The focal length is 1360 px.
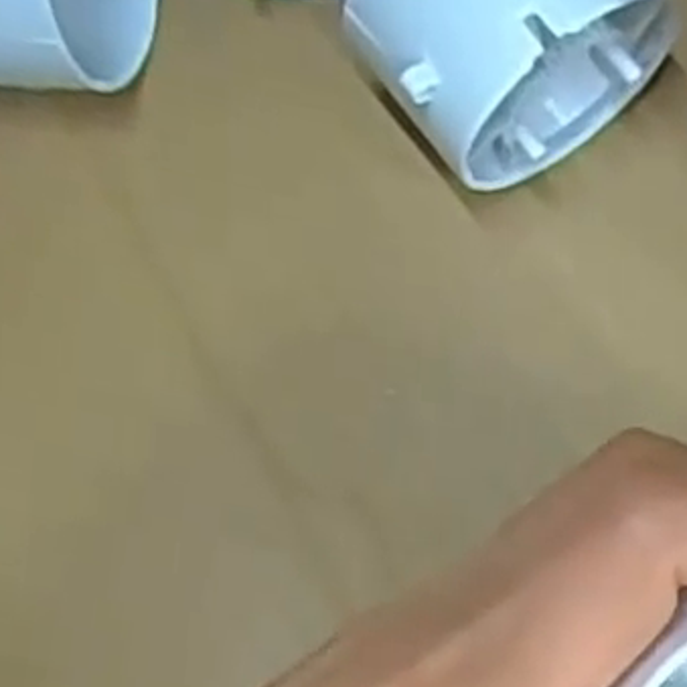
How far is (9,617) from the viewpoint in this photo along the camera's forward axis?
0.873 ft

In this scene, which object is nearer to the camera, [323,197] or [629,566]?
[629,566]

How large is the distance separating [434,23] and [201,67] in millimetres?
70

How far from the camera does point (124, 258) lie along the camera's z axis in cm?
27.9

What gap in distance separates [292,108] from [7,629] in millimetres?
115

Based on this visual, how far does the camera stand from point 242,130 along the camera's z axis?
0.921 feet

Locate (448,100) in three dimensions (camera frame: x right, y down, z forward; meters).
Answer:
(0.018, -0.041, 0.231)

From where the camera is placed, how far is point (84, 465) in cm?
27.1

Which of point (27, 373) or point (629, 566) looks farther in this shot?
point (27, 373)

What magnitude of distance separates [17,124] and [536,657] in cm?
17.7

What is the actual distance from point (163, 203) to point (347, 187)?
0.037 meters

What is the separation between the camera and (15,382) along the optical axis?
10.90 inches

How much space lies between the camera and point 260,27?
11.17 inches

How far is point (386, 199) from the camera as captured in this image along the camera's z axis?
27.1 cm

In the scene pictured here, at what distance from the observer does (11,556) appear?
26.9 centimetres

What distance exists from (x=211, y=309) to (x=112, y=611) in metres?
0.061

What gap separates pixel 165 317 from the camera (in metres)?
0.275

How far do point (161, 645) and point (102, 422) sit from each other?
0.147 ft

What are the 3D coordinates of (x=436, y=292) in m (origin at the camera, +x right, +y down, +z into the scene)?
(0.018, -0.010, 0.265)

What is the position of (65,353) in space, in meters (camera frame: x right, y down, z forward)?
(-0.054, 0.002, 0.278)

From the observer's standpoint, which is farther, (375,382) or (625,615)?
(375,382)
